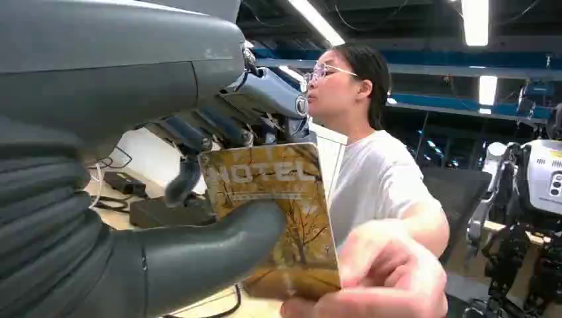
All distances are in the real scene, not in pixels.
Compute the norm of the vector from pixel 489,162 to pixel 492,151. ~6 centimetres
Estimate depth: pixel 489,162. ~141 centimetres
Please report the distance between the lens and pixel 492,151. ~139 centimetres
